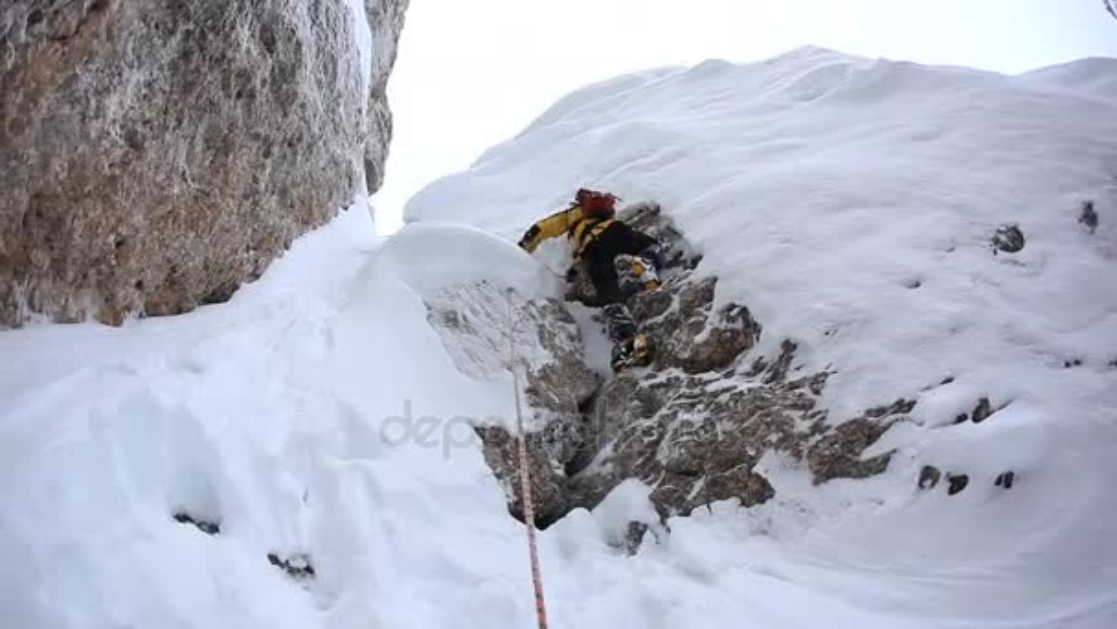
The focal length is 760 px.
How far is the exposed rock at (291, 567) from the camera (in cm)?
328.7
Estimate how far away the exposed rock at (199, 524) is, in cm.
323.8
